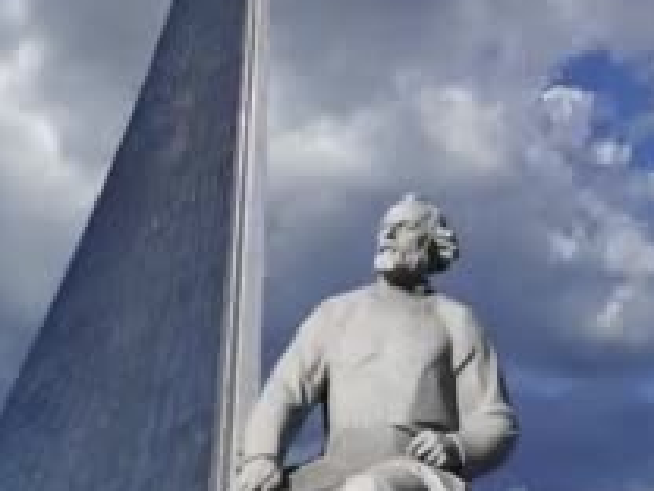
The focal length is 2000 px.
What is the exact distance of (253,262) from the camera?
67.8 ft

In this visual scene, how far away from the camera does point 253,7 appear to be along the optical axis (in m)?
23.4

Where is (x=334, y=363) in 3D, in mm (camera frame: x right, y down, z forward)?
(25, 385, 6568)

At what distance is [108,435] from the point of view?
23.2m

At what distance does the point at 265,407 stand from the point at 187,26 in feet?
68.4

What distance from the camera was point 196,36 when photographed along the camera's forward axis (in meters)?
26.1

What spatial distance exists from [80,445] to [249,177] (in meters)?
4.72

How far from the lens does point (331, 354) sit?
6.59 metres

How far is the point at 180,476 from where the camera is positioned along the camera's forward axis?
65.8ft

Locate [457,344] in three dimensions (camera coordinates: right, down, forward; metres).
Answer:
(0.42, 0.32, 6.54)

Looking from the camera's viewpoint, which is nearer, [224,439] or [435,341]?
[435,341]

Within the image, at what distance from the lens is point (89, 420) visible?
2416 centimetres

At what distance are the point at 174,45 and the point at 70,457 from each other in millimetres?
6324

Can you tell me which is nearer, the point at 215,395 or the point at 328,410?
the point at 328,410

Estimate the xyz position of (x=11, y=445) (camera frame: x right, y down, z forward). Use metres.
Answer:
(-4.29, 2.73, 27.01)

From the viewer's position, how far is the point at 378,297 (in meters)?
6.67

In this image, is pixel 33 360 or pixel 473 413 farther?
pixel 33 360

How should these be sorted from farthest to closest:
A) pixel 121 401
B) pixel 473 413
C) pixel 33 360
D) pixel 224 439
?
1. pixel 33 360
2. pixel 121 401
3. pixel 224 439
4. pixel 473 413

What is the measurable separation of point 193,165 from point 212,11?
109 inches

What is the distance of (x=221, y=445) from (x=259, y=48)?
5.55 m

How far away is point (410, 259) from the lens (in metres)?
6.68

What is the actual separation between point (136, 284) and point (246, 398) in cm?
525

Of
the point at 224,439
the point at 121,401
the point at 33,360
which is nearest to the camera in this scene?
the point at 224,439
